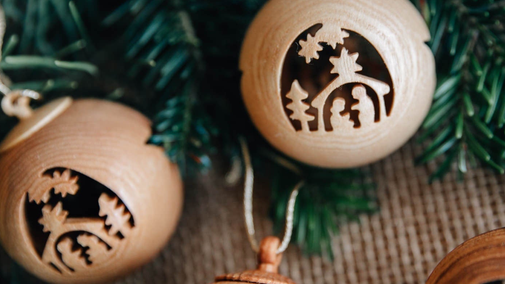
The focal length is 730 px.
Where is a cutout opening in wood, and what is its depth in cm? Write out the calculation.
Position in the image: (334, 82)
Opposite edges: (285, 56), (390, 110)
Span in pixels = sqrt((390 - 285)^2 + (110 - 56)^2) = 118 px
True span ≈ 3.5 cm
Distance = focal length * true span / span in pixels = 730 * 3.5 / 118 = 21.7 cm
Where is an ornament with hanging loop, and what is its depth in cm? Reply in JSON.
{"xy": [75, 177], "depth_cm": 21.7}
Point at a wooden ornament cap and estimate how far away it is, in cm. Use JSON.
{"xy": [267, 270], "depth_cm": 21.8}
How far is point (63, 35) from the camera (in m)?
0.27
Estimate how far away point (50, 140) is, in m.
0.22
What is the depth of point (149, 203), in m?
0.22
